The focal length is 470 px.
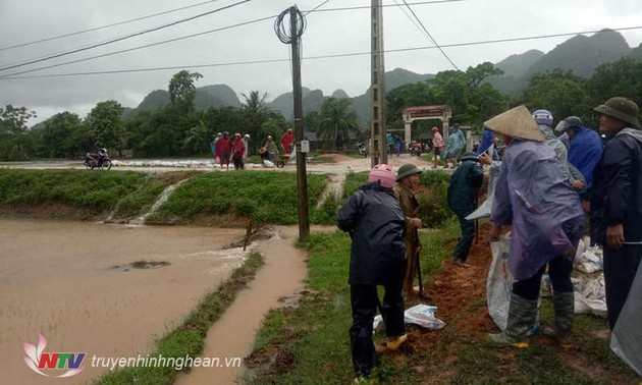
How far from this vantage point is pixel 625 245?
10.6ft

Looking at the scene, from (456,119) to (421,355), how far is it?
129 ft

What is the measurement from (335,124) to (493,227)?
1488 inches

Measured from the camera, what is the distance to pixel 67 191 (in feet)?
58.1

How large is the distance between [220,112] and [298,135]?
33.9 meters

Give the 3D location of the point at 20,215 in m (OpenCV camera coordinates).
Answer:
(-11.36, 0.87, 17.89)

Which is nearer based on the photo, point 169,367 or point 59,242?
point 169,367

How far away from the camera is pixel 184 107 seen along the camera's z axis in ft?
153

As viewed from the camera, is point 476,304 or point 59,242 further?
point 59,242

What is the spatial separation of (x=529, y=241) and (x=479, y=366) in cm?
96

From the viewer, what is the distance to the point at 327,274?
7844mm

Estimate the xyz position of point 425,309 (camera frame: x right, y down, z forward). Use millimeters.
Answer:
(979, 1094, 4430)

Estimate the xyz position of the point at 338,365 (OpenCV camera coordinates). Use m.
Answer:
(0.15, 1.48, 4.05)

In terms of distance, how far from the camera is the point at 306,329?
17.9 feet

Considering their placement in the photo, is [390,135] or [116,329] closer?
[116,329]

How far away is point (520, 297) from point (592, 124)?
34.0m

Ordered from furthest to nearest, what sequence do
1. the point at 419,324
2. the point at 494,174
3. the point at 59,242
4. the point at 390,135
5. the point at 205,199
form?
the point at 390,135 > the point at 205,199 > the point at 59,242 > the point at 494,174 > the point at 419,324

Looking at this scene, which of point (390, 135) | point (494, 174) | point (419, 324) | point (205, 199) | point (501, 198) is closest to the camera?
point (501, 198)

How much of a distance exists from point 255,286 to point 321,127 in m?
34.7

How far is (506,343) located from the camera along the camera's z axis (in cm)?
352

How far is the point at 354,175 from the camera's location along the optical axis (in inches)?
612

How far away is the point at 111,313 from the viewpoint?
21.6 feet

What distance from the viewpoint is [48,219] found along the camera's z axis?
1706 cm
